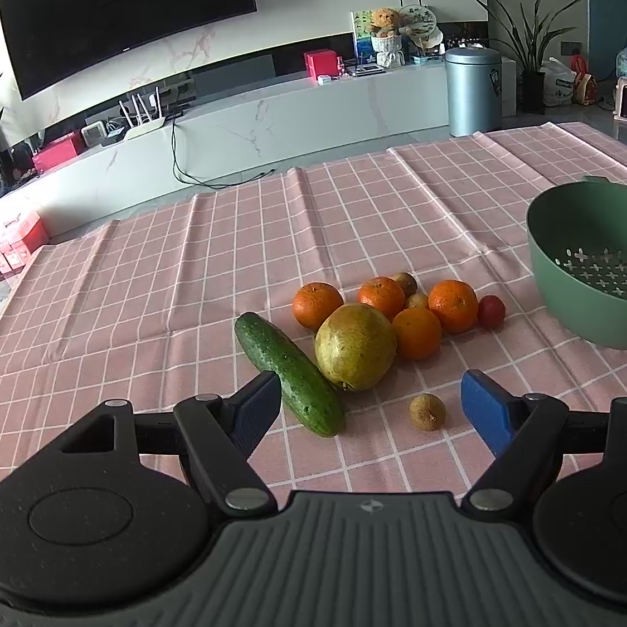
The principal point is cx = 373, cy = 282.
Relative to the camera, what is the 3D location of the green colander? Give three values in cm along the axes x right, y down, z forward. (28.0, -1.8, 40.5)
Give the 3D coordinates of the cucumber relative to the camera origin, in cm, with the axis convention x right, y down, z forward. (-4.6, 8.4, 29.5)
